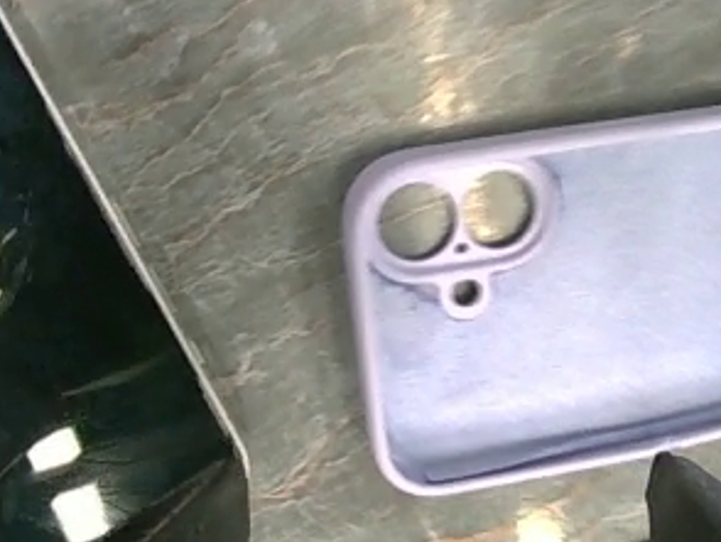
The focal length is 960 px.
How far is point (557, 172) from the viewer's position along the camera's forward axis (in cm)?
20.1

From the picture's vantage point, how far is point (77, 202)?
179mm

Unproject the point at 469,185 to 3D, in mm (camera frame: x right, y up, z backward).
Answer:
(23, 17, -198)

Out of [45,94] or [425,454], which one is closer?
[45,94]

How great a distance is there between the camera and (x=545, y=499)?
229 mm

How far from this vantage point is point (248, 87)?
7.34 inches

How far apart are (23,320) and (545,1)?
0.12m

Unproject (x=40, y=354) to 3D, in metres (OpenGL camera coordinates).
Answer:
(-0.060, -0.016, -0.186)

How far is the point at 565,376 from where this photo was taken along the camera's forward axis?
0.717 ft

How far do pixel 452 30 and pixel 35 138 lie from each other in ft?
0.26

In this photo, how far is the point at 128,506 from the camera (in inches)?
7.82

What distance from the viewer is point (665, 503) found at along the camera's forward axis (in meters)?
0.13

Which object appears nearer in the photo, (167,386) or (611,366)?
(167,386)

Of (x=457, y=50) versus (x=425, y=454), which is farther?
(x=425, y=454)

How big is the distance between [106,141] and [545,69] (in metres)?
0.09

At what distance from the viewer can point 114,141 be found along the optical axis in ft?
0.61

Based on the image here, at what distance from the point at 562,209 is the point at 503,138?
21mm

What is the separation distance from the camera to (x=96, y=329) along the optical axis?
18.6 centimetres

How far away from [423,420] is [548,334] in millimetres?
34

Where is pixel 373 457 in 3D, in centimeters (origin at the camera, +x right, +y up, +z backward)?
(0.3, -4.1, -21.2)

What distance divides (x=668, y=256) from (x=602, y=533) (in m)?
0.07
